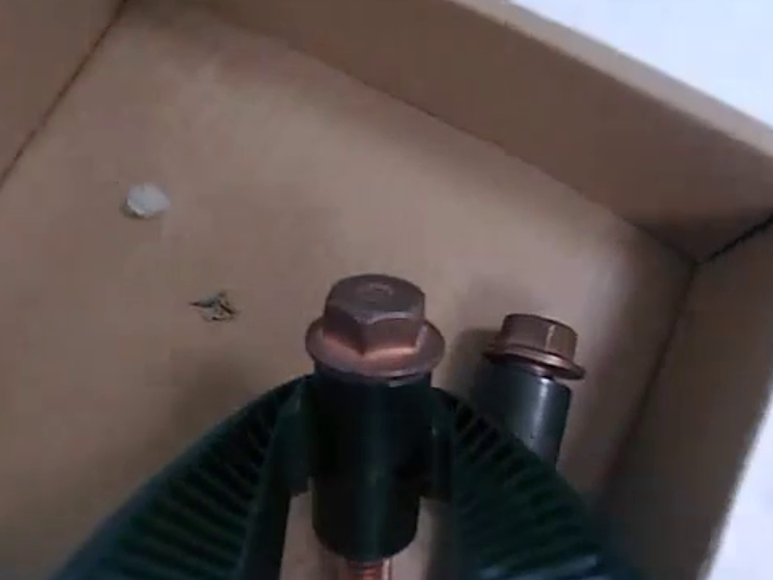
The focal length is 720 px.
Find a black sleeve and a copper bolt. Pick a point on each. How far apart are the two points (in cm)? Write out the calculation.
Black sleeve: at (364, 468), depth ~ 11.7 cm
Copper bolt: at (373, 330), depth ~ 10.8 cm
Difference in the image plane ~ 2.3 cm
Depth difference = 11.7 - 10.8 = 0.9 cm
Straight-line distance = sqrt(difference in the image plane**2 + depth difference**2) = sqrt(2.3**2 + 0.9**2) = 2.5 cm
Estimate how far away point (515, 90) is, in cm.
14.5
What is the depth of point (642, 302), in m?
0.159
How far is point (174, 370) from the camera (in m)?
0.152
